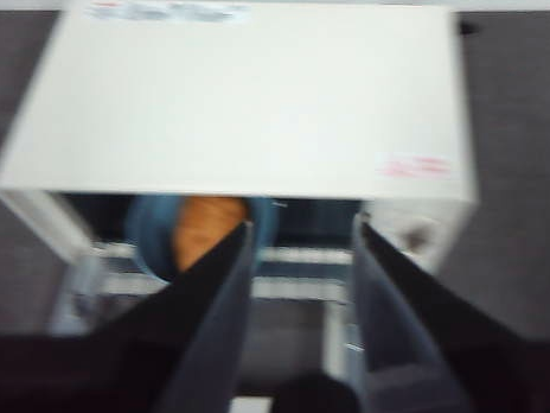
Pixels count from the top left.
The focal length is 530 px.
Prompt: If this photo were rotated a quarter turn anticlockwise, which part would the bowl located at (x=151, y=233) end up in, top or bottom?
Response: Bottom

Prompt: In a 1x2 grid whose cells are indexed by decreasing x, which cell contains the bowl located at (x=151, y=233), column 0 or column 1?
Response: Column 1

